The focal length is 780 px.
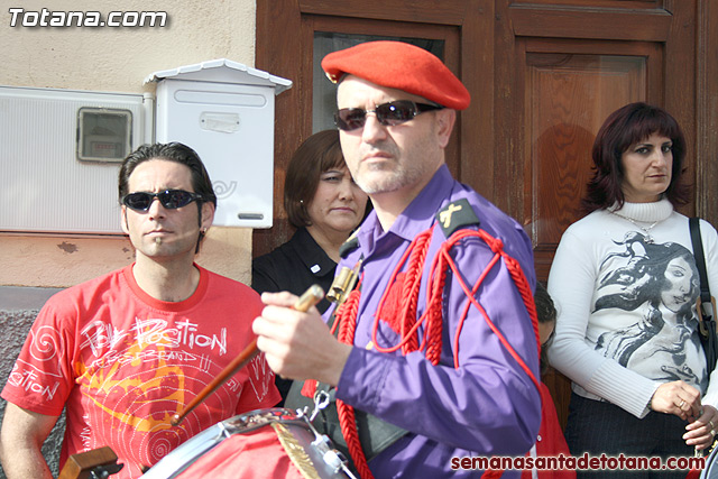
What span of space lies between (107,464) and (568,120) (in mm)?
2897

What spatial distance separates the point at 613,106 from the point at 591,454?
1.88m

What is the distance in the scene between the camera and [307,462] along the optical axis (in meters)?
1.53

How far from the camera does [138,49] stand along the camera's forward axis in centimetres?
331

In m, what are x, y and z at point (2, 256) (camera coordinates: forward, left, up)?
(3.16, 1.45, -0.07)

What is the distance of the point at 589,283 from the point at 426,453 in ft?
5.74

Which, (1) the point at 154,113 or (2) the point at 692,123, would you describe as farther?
(2) the point at 692,123

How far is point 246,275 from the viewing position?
340 centimetres

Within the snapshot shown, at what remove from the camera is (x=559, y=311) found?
3082mm

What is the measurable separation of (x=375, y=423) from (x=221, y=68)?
6.22 ft

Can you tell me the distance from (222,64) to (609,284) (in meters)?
1.75

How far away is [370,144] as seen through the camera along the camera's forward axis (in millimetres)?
1742

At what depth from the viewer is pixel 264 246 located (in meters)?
3.57

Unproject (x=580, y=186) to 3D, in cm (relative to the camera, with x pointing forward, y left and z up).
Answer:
(393, -112, 27)

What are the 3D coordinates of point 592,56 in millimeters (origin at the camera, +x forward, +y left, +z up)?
(3980, -1198, 936)

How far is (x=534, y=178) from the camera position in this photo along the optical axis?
153 inches

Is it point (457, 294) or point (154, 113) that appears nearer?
point (457, 294)

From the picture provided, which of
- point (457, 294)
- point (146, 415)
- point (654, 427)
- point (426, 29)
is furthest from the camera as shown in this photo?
point (426, 29)

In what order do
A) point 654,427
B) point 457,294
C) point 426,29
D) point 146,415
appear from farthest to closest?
point 426,29 → point 654,427 → point 146,415 → point 457,294

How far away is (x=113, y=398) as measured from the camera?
2.31 metres

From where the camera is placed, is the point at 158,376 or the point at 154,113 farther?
the point at 154,113

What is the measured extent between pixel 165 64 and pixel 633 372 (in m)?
2.28

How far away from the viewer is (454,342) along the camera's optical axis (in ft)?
4.77
